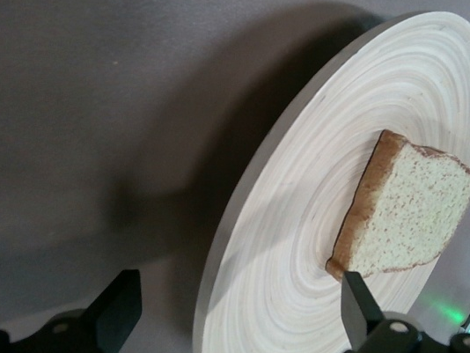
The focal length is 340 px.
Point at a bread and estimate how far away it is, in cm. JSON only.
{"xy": [413, 194], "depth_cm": 27.0}
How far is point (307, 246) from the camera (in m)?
0.24
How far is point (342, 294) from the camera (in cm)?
14.9
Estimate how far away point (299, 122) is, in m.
0.14
